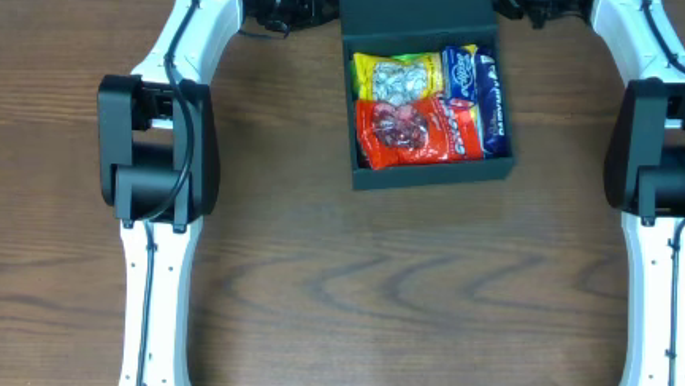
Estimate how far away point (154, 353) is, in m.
0.669
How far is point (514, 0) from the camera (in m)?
0.924
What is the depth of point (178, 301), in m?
0.682
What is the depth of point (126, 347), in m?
0.671
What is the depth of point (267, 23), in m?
0.961
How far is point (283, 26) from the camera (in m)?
0.940
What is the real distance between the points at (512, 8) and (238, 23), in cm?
37.3
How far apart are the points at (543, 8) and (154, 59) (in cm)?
50.8
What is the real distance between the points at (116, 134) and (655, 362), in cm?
53.2
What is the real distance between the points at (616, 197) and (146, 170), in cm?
43.6
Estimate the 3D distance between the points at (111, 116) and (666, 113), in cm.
48.2
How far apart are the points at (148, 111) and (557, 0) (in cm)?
52.4
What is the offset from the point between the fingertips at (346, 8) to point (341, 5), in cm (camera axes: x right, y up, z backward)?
-0.6, 0.1, 1.4
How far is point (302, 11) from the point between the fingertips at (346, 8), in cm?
10.5
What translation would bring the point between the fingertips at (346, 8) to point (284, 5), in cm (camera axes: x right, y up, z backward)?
-7.3, -1.8, 10.0
